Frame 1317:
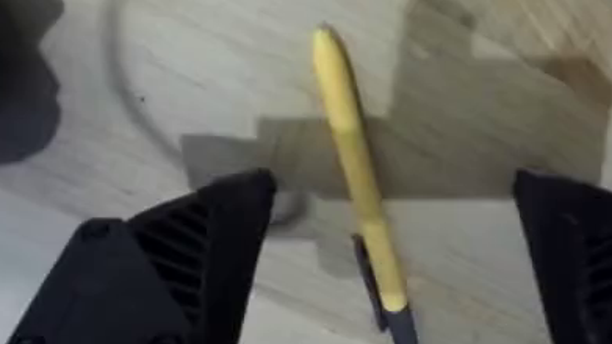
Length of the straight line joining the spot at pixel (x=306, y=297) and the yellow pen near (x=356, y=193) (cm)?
6.1
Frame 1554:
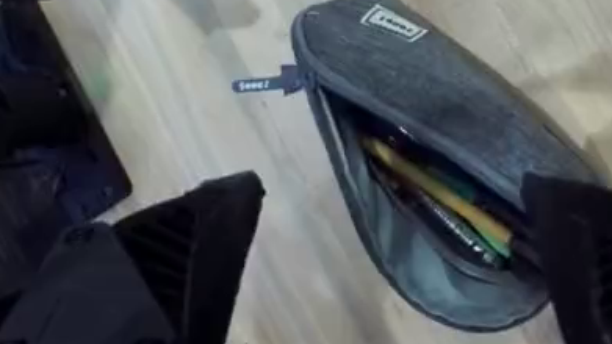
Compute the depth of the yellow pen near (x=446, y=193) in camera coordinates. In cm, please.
34.6
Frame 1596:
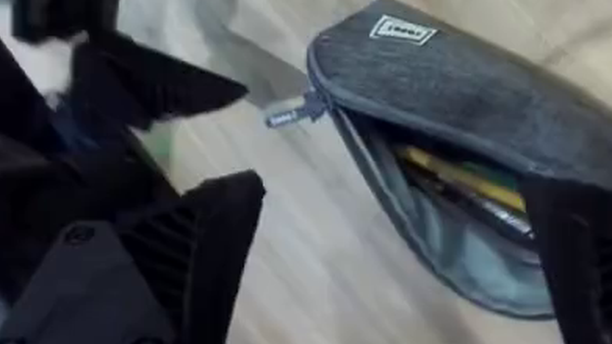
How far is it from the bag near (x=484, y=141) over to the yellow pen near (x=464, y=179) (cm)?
5.8
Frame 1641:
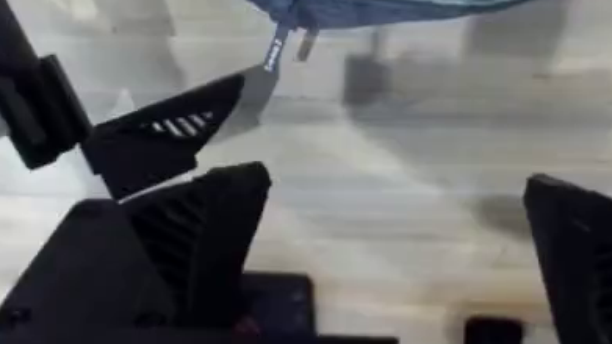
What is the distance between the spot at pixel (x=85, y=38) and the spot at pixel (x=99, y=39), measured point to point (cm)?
1.1
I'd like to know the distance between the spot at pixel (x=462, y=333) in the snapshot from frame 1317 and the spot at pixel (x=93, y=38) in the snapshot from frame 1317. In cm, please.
18.0
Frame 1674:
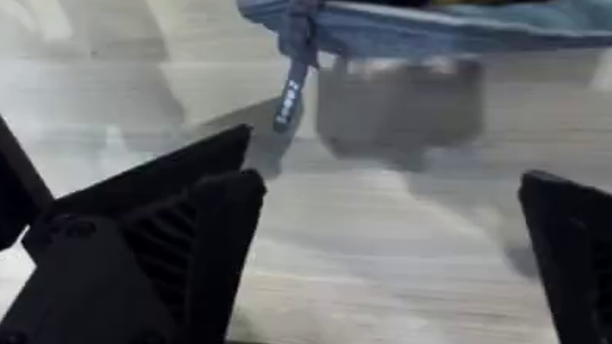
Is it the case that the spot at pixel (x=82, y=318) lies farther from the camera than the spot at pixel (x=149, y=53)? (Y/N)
N
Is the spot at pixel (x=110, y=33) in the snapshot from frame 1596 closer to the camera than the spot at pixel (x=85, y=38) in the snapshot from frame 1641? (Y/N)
Y
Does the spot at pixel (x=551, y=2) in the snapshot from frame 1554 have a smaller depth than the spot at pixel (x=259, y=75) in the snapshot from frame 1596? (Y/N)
Y
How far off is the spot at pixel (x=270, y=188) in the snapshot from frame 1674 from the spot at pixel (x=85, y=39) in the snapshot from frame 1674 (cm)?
14.3
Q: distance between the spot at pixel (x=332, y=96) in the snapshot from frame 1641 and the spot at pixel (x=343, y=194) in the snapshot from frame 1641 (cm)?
8.0
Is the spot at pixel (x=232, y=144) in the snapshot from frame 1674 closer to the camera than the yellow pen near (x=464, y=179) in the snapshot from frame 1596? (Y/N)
Y
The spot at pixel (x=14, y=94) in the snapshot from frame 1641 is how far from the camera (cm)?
31.4
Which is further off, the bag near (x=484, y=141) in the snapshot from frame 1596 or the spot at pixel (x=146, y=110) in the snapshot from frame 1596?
spot at pixel (x=146, y=110) in the snapshot from frame 1596
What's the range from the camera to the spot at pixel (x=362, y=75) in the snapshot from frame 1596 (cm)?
31.7
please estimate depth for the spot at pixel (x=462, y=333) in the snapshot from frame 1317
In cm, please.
23.8
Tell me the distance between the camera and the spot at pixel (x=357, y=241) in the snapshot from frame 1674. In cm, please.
35.3
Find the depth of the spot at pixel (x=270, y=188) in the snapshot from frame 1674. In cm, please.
36.0
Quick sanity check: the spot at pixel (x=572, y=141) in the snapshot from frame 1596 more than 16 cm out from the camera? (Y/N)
Y
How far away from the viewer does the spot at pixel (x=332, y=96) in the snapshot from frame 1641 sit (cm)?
43.2
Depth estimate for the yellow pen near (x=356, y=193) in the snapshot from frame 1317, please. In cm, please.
20.1
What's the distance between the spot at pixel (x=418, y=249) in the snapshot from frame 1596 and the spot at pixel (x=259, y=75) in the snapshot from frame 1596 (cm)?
21.5
